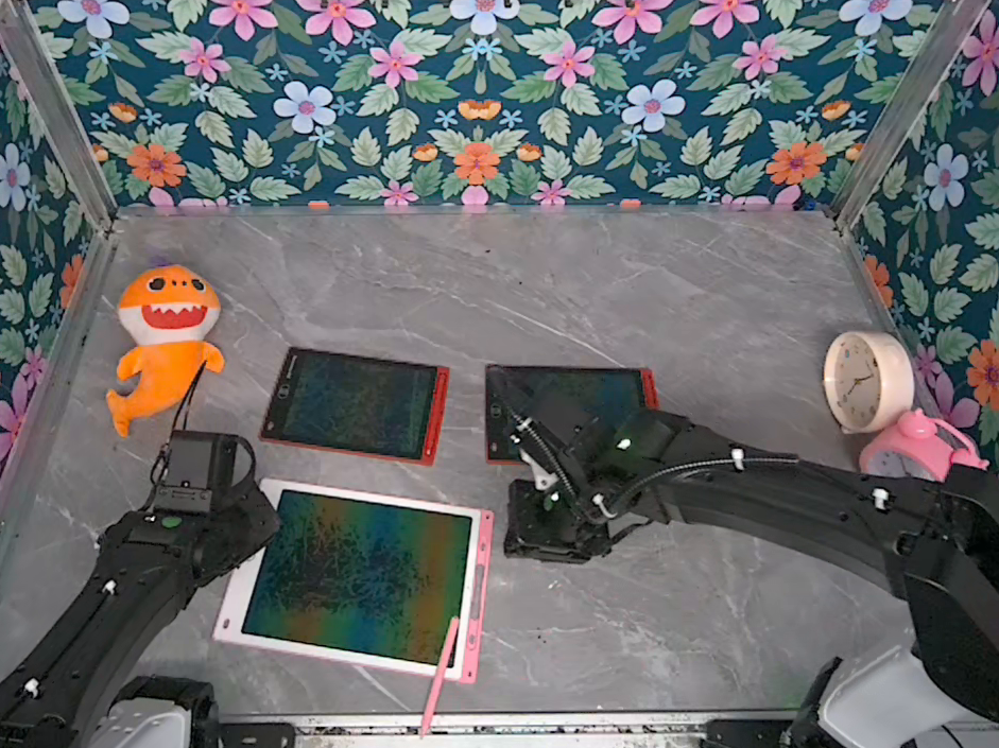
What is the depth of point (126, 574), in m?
0.566
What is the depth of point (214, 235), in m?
1.209
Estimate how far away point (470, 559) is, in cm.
88.2
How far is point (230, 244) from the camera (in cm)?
120.3
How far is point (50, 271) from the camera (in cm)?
113.2
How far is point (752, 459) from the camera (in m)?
0.550
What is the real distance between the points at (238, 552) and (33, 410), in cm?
47.1
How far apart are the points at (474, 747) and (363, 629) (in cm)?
15.9
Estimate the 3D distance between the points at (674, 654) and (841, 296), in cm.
58.7
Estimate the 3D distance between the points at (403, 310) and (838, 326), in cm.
61.3
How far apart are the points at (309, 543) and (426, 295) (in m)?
0.390
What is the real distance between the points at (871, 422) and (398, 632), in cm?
60.1
